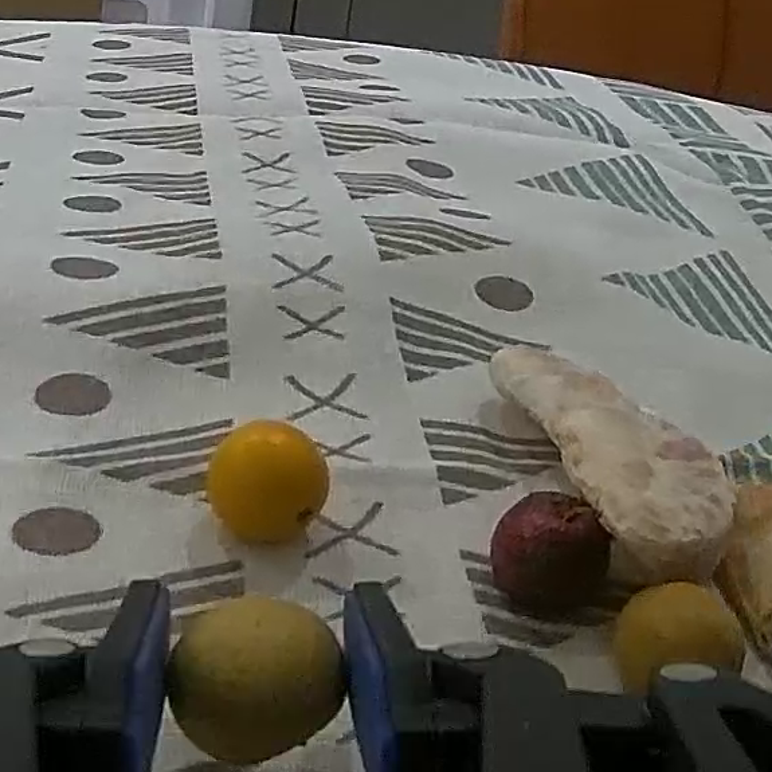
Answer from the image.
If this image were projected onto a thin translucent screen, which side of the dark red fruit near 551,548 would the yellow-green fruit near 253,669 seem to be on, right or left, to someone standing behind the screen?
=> Right
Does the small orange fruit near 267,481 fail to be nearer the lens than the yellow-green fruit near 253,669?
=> Yes
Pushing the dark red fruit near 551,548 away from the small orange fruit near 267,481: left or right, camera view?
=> Right
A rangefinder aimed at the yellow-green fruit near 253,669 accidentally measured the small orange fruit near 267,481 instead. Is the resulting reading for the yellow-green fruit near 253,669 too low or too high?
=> Too high
